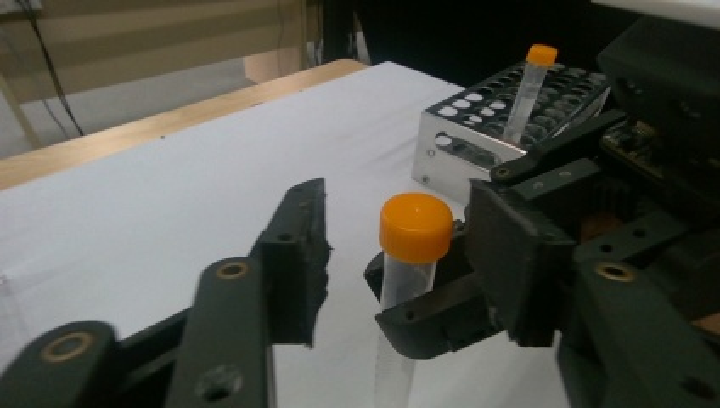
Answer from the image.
Prompt: Is the upright tube @ (x=408, y=255) nearer the camera than the metal rack @ (x=462, y=138), or is it the reverse? Tell me briefly.
Response: Should be the upright tube.

Prompt: Using depth, how far is the metal rack @ (x=462, y=138) from the upright tube @ (x=408, y=255)? Answer in a sentence.
Response: My estimate is 0.224 metres.

Prompt: Please report the distance between the lens and pixel (x=51, y=107). Tell me briefly.
Response: Close to 1.258 metres.

